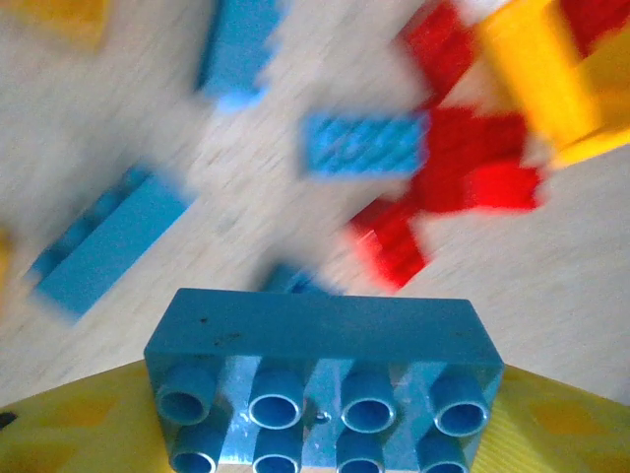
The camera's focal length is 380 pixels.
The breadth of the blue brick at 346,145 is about 0.031 m.
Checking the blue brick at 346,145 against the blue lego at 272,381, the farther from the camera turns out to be the blue brick.
